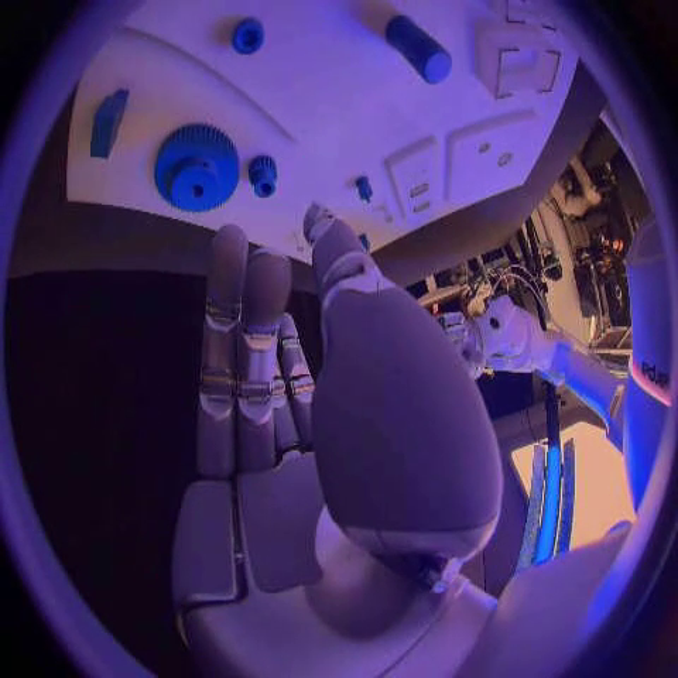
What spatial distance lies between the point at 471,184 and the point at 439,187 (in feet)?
0.17

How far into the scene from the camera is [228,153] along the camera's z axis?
8.9cm

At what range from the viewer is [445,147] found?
0.13 metres

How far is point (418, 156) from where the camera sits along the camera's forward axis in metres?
0.14

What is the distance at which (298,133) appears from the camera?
100 mm

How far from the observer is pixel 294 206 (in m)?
0.17

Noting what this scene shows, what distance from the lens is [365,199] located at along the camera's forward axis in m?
0.17

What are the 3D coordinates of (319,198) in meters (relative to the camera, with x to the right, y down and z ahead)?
(-0.014, -0.114, 0.172)

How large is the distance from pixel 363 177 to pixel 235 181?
117 millimetres

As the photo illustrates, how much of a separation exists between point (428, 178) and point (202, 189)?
21.5 centimetres

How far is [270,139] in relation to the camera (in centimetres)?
9.9

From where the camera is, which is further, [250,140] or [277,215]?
[277,215]

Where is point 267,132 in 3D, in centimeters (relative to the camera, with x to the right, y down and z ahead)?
(-4.4, -11.1, 9.4)

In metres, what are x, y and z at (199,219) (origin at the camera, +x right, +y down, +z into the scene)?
(-0.123, -0.088, 0.137)

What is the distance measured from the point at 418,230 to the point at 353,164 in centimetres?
20.3

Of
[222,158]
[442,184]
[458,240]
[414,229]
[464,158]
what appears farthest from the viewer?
[458,240]

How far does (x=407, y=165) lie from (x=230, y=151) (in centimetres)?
15.2

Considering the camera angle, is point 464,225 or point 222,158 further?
point 464,225

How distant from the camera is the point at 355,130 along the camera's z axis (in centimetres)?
10.9

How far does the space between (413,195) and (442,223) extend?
13.7 cm

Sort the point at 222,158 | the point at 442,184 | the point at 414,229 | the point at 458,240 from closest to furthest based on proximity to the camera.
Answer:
1. the point at 222,158
2. the point at 442,184
3. the point at 414,229
4. the point at 458,240

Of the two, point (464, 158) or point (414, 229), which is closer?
point (464, 158)

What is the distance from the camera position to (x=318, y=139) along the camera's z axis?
0.357 ft
